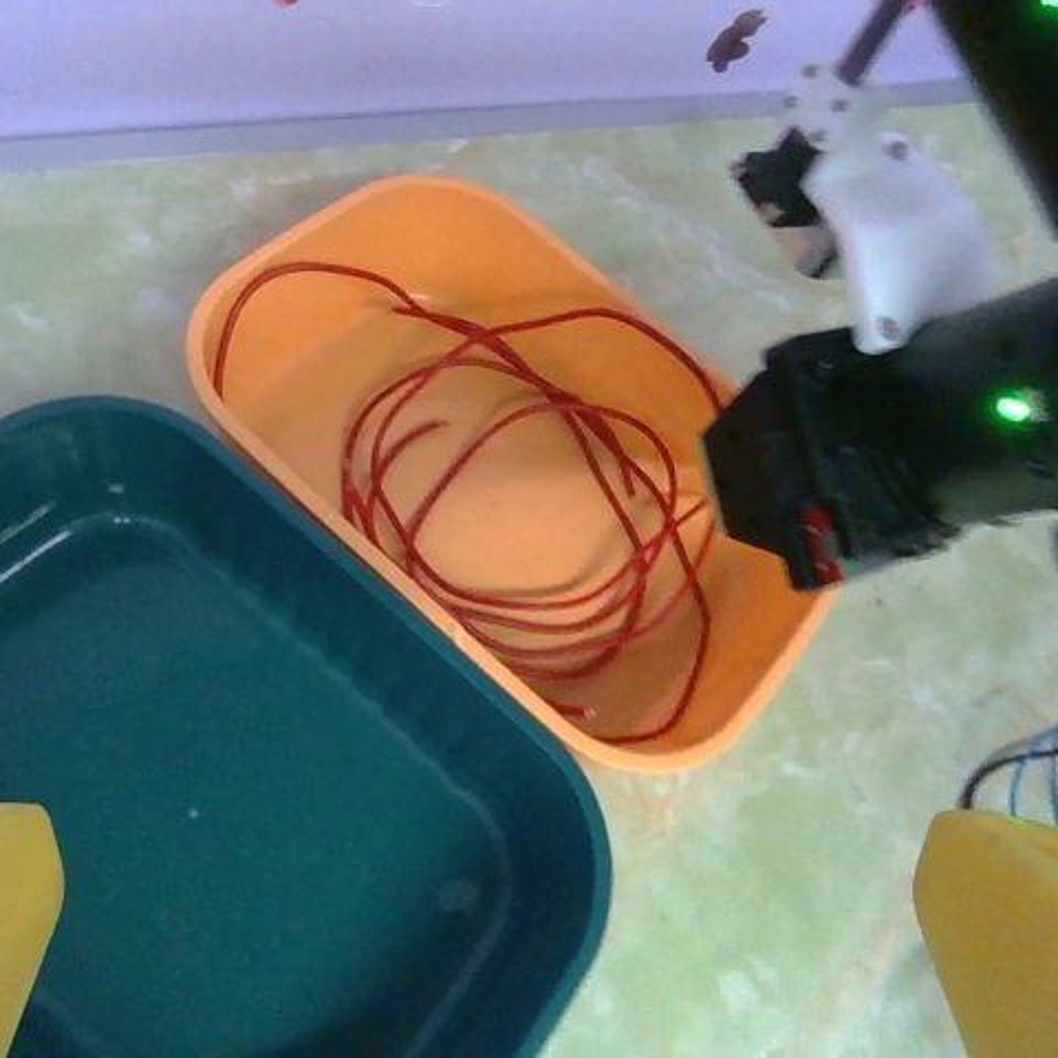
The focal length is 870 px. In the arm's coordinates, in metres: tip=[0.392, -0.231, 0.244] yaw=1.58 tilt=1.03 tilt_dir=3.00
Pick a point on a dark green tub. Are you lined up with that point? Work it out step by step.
Dark green tub: pixel (168, 730)
Spot straight below the gripper: (324, 930)
Gap right in the picture: about -0.060 m
Gap up in the picture: about 0.062 m
Picture right, in the arm's axes = (cos(yaw), sin(yaw)) = (cos(1.58), sin(1.58)) = (-0.009, 1.000)
Picture up, in the arm's axes = (-sin(yaw), cos(yaw)) = (-1.000, -0.009)
Move = gap right * picture right + gap up * picture up = -0.060 * (-0.009, 1.000) + 0.062 * (-1.000, -0.009) = (-0.061, -0.061) m
New position = tip + move = (0.392, -0.231) + (-0.061, -0.061) = (0.331, -0.292) m
Length of the move = sqrt((-0.061)^2 + (-0.061)^2) = 0.086 m
Lined up (within 0.02 m)? 0.086 >= 0.02, so no
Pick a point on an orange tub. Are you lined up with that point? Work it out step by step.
Orange tub: pixel (433, 223)
Spot straight below the gripper: (324, 930)
Gap right in the picture: about 0.016 m
Gap up in the picture: about 0.275 m
Picture right, in the arm's axes = (cos(yaw), sin(yaw)) = (cos(1.58), sin(1.58)) = (-0.009, 1.000)
Picture up, in the arm's axes = (-sin(yaw), cos(yaw)) = (-1.000, -0.009)
Move = gap right * picture right + gap up * picture up = 0.016 * (-0.009, 1.000) + 0.275 * (-1.000, -0.009) = (-0.275, 0.014) m
New position = tip + move = (0.392, -0.231) + (-0.275, 0.014) = (0.117, -0.217) m
Length of the move = sqrt((-0.275)^2 + 0.014^2) = 0.275 m
Lined up (within 0.02 m)? 0.275 >= 0.02, so no
